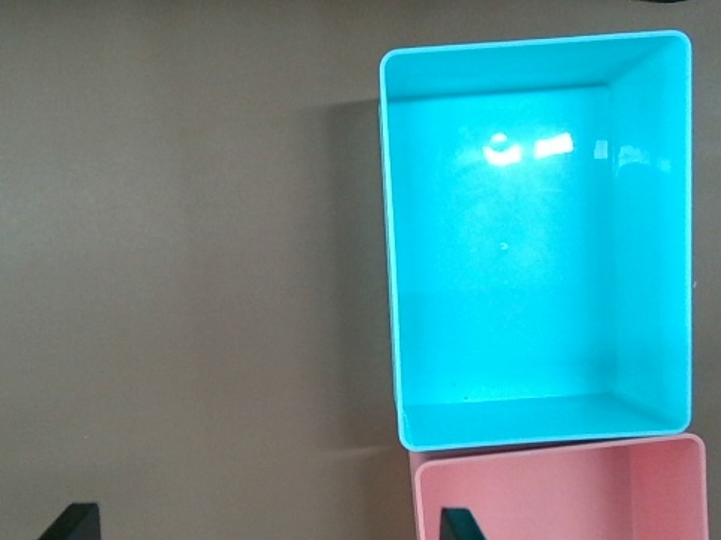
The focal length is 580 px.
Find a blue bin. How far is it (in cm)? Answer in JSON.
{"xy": [537, 157], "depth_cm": 54.8}
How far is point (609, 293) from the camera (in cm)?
55.8
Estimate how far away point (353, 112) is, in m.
0.545
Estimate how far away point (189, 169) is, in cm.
55.2
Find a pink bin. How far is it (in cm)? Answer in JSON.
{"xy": [597, 518], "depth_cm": 57.2}
